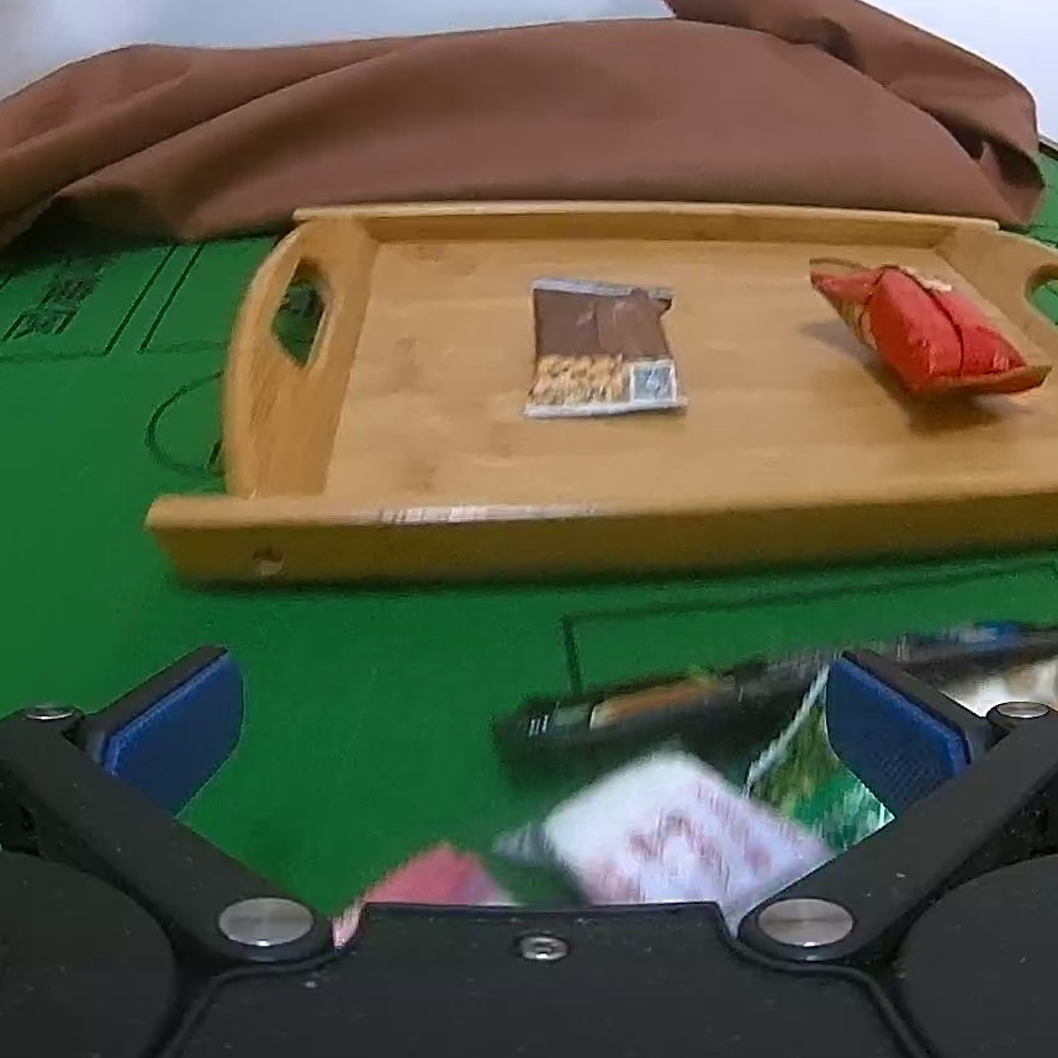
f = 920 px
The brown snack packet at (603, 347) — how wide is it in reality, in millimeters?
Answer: 48 mm
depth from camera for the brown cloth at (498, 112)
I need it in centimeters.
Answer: 52.1 cm
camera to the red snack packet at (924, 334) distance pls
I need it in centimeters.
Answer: 30.7 cm
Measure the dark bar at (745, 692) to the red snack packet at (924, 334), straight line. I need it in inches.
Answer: 6.7 in
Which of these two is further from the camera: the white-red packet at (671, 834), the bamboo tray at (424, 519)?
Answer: The bamboo tray
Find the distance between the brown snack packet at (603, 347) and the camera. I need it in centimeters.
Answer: 32.5 cm
